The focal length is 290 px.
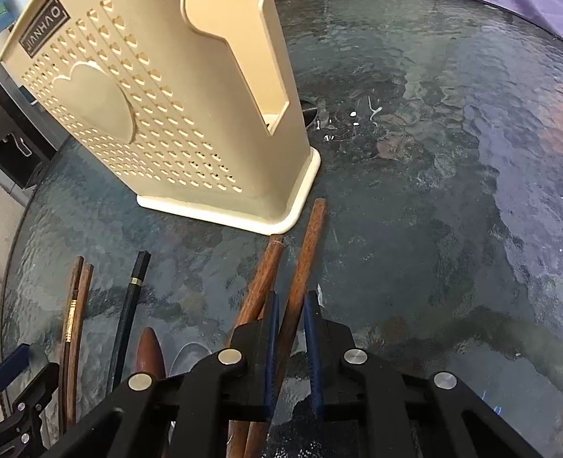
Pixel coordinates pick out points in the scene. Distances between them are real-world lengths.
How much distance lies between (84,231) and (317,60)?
0.269m

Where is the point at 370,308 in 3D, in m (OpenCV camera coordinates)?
(0.040, 0.036, 0.126)

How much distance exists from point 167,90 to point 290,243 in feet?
0.319

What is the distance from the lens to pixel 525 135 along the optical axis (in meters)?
0.142

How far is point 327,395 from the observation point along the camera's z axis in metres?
0.069

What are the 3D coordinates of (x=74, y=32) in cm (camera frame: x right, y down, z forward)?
(-7.3, -6.8, 6.5)

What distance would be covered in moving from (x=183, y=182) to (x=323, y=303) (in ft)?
0.313

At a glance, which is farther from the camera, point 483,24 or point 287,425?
point 483,24

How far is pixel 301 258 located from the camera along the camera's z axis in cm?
14.1

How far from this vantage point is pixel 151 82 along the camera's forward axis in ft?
0.272

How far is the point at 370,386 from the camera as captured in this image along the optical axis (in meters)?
0.066

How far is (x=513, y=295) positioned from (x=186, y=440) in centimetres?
14.1

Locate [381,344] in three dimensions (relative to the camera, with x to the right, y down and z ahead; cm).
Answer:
(4.3, 5.0, 11.6)

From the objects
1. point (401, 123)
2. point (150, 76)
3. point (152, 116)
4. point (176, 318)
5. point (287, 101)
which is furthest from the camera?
point (401, 123)

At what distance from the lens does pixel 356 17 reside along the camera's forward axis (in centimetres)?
28.9

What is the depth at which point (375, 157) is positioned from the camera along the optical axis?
16.7cm

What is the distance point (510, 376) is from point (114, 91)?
20.3 centimetres

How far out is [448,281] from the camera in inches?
4.69

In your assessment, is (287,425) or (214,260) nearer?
(287,425)

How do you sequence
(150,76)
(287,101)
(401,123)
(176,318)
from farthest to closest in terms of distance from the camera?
(401,123), (176,318), (287,101), (150,76)

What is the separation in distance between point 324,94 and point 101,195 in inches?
8.65

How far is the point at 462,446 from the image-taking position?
41mm

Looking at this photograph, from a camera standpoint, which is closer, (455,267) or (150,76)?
(150,76)
